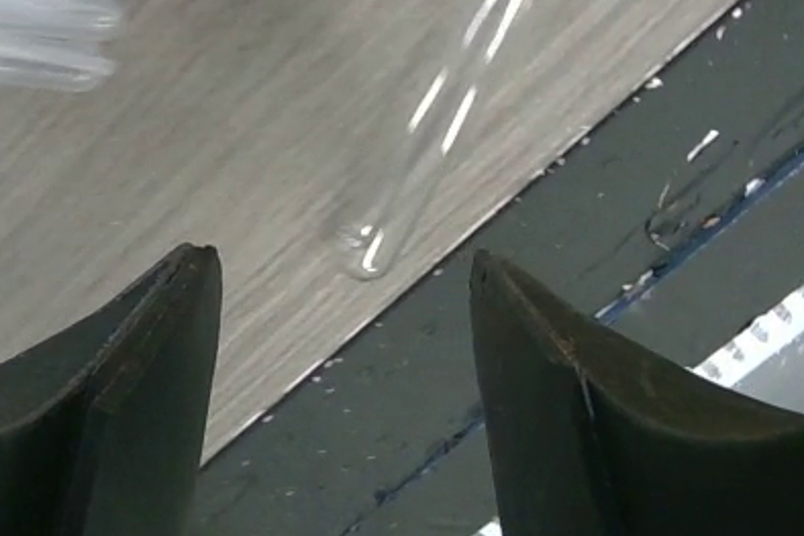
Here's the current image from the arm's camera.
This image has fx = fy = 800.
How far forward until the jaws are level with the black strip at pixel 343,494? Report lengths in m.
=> Something like 0.013 m.
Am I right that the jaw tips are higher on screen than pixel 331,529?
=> Yes.
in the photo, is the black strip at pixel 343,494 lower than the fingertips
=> Yes.
